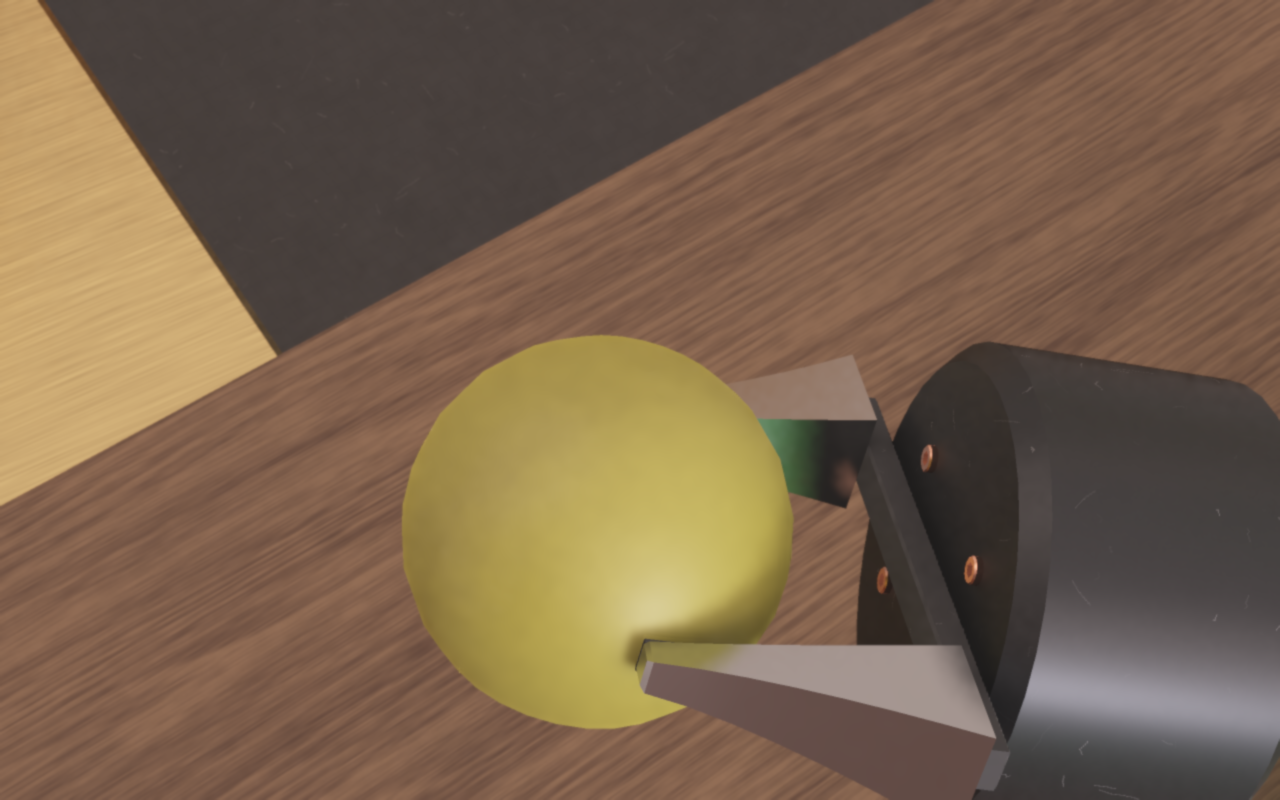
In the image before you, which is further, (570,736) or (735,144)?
(735,144)

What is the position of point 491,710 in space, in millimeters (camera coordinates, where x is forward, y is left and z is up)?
(689, 41, -85)

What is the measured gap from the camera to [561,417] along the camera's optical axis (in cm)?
40.3

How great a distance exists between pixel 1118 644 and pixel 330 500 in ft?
1.135

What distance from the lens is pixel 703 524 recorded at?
0.401 meters

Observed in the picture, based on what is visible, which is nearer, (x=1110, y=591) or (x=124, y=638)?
(x=1110, y=591)

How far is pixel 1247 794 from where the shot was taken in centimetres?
42.3

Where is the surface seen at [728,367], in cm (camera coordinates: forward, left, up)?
(76.6, -2.7, 1.0)

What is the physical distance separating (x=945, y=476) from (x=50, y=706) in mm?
308

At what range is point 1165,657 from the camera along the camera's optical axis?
408mm

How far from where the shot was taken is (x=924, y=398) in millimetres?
460

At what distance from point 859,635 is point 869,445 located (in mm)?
37

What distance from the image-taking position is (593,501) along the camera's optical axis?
1.300 ft

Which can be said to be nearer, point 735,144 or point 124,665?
point 124,665

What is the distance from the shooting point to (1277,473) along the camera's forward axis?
421mm

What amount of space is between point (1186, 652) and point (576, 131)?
1.602 metres

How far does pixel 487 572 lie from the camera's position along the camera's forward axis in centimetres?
40.1

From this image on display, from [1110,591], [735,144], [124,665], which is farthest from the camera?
[735,144]

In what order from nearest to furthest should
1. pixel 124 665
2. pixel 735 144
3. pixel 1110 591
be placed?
pixel 1110 591, pixel 124 665, pixel 735 144

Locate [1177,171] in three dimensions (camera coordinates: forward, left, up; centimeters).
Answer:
(85.2, -18.2, 7.7)

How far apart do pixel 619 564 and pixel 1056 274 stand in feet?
1.467

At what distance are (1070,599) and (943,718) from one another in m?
0.031

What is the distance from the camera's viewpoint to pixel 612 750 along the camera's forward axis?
69.2 cm
